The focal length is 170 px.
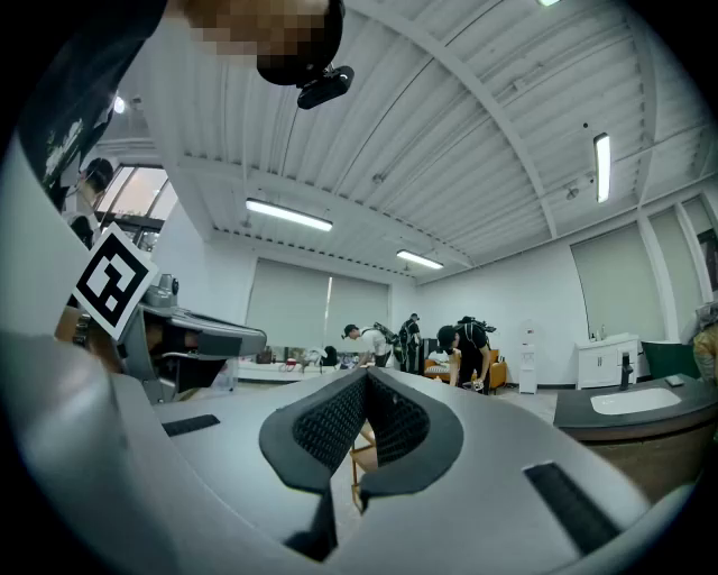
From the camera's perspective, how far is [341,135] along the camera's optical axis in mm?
1286

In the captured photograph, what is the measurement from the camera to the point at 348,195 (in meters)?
2.12

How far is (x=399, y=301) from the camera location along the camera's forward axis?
4734mm

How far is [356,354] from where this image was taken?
13.136 feet

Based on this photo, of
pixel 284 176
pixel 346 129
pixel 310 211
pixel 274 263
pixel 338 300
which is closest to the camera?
pixel 346 129

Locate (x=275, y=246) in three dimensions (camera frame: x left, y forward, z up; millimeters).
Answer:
(1985, 3366, 877)

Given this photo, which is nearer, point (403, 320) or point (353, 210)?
point (353, 210)

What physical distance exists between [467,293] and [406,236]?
225.8 cm

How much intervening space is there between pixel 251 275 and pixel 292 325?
4.508ft

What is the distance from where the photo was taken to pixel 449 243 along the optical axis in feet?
10.04

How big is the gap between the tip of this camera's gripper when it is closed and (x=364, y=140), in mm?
1925

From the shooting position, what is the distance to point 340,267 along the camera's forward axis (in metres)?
4.08

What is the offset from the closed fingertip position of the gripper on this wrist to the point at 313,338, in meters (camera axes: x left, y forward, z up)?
(1.191, 3.527, -1.119)

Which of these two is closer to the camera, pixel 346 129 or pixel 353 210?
pixel 346 129

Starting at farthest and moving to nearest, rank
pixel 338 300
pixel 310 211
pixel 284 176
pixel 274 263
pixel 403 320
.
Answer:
pixel 403 320 → pixel 338 300 → pixel 274 263 → pixel 310 211 → pixel 284 176

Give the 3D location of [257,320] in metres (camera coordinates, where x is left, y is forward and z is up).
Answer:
(2.283, 3.143, -0.709)

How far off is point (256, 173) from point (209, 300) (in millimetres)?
2643

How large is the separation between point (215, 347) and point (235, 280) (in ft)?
12.67

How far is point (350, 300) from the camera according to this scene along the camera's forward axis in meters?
4.24

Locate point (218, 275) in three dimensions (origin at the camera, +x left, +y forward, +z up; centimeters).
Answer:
(303.7, 280.2, 22.7)

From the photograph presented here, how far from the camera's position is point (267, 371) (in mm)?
2800

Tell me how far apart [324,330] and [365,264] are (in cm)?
194.9

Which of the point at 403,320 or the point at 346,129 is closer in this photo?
the point at 346,129

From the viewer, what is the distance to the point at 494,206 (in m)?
1.95

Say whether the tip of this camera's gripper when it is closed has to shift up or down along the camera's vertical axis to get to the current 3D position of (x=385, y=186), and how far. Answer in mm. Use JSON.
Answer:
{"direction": "up", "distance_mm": 1295}

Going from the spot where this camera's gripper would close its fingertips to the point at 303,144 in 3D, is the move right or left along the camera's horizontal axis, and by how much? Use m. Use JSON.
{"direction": "left", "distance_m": 0.642}

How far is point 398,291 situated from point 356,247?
1960 mm
